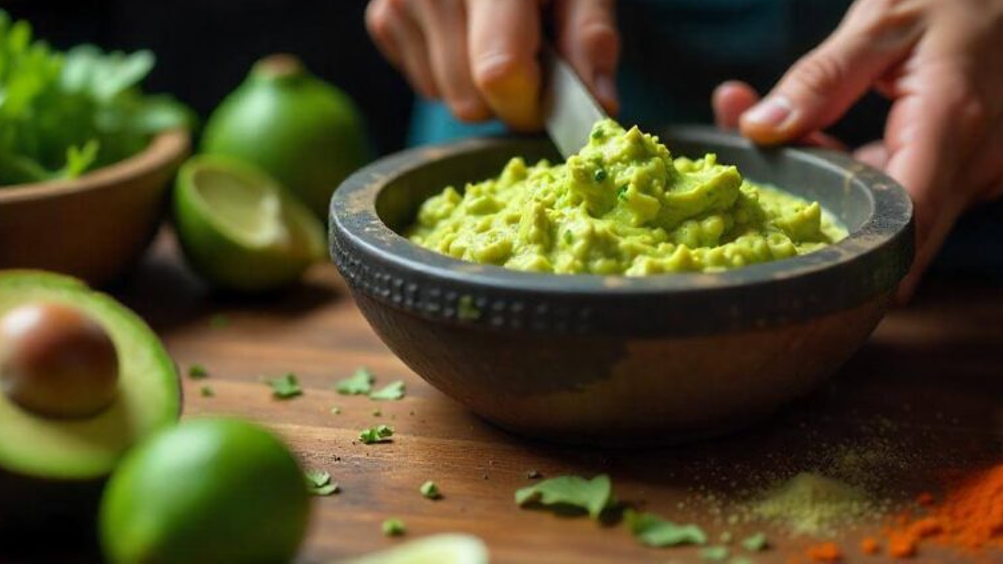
What is the maximum extent of the mashed avocado located at (620,215), in metres? Digits only.
0.140
How wide must the gripper open to fit around the green lime located at (290,130), in metres? Digits only.
0.064
Do you know how wide the lime slice located at (242,226) is, in metres? Digits only.
0.047
How far is it from the lime slice located at (242,226) over to the stone mortar bowl located at (620,320), in metres? Digits only.
0.265
How long do you think the stone mortar bowl located at (620,320) is, in metres? Digits only.
0.167
Depth reading at the mashed avocado located at (620,215), in metres? Digits only.
0.673
